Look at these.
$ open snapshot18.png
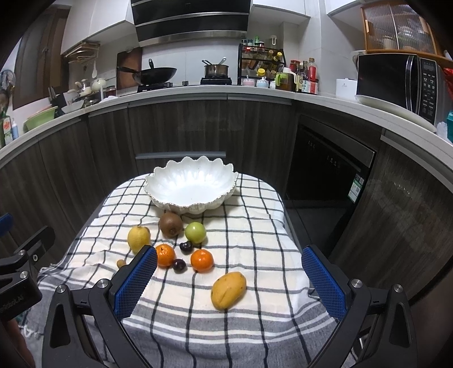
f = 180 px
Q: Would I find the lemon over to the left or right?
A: Left.
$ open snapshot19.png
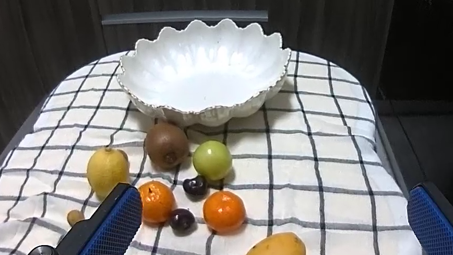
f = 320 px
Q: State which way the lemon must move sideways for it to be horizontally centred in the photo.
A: Right.
